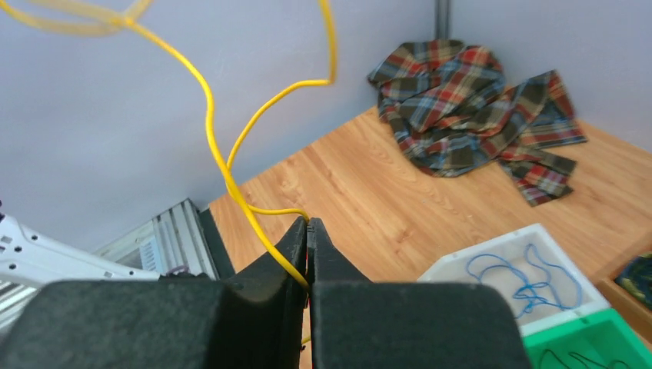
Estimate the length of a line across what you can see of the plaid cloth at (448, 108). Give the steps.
Actual size: about 40.3 cm
Endpoints: (374, 85), (566, 144)
Apparent size = sqrt((566 - 374)^2 + (144 - 85)^2) = 201 px
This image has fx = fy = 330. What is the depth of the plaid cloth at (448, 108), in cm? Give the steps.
Distance from the camera = focal length * actual size / apparent size = 330 * 40.3 / 201 = 66.2 cm
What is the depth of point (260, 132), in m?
0.748
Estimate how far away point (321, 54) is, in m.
0.702
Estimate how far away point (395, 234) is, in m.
0.576
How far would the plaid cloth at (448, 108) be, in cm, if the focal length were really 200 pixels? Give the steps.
Distance from the camera = focal length * actual size / apparent size = 200 * 40.3 / 201 = 40.1 cm
